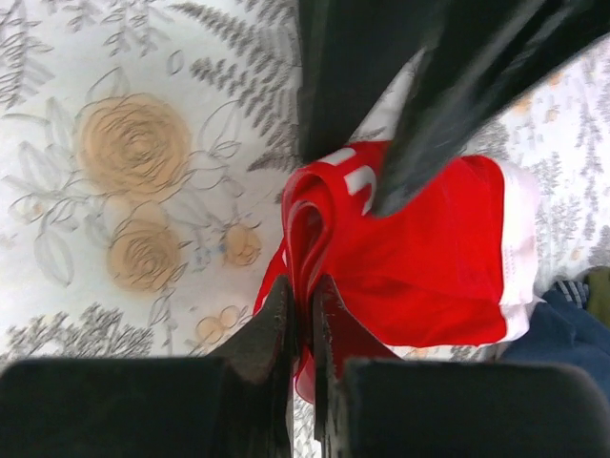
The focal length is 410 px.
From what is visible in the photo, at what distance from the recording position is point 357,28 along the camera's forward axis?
11.7cm

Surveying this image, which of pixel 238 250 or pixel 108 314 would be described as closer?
pixel 108 314

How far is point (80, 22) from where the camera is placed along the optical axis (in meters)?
0.140

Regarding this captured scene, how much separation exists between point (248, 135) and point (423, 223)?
89 mm

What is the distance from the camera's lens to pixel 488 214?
21.0 cm

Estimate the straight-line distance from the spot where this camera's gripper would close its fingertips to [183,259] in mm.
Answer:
53

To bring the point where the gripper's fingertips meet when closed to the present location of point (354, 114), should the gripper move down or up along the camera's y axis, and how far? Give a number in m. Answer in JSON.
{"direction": "up", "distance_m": 0.057}

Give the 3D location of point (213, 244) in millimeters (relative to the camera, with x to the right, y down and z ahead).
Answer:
(-38, 7, 173)

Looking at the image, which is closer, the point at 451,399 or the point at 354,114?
the point at 451,399

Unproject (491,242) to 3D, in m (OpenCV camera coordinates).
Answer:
(0.096, 0.007, 0.212)

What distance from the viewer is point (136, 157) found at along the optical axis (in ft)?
0.506

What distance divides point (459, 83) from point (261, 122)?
104mm

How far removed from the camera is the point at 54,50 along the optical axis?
13.7 cm

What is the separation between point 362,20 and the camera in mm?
117

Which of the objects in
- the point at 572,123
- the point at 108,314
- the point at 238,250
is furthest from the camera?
the point at 572,123

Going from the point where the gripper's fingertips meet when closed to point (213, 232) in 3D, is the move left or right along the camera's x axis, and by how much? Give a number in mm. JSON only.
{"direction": "left", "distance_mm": 38}

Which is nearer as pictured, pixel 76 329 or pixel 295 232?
pixel 295 232

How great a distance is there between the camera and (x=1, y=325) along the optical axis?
0.138m

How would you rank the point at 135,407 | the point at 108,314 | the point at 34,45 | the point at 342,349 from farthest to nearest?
the point at 108,314 > the point at 34,45 > the point at 342,349 > the point at 135,407

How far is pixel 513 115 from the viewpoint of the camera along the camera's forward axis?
26.6cm

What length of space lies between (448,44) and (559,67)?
0.048 m

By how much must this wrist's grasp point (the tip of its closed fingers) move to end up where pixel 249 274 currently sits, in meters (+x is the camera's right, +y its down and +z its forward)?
(-0.025, 0.000, 0.034)

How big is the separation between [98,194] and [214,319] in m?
0.069

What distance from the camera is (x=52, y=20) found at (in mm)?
136

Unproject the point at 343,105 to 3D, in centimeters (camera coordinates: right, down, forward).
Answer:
(1.2, -3.9, 12.9)

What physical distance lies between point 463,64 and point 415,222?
110mm

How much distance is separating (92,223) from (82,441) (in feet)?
0.443
